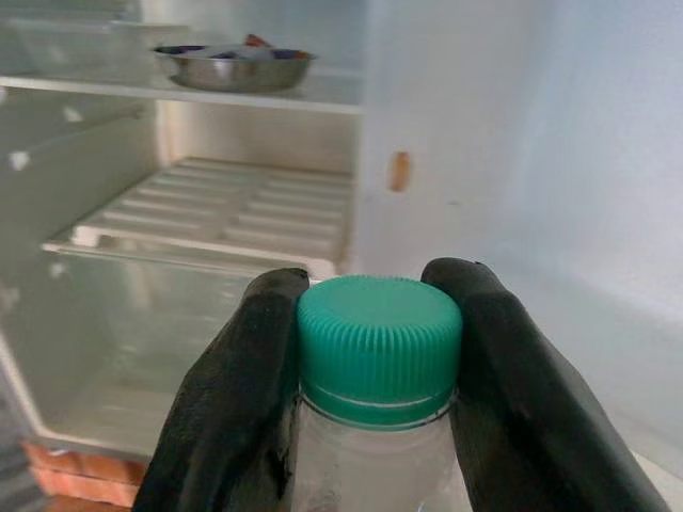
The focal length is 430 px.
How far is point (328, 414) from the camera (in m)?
0.073
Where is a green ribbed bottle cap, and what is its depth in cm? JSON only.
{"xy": [380, 336], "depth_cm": 6.7}
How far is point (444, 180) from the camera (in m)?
0.160
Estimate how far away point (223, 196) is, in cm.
58.2
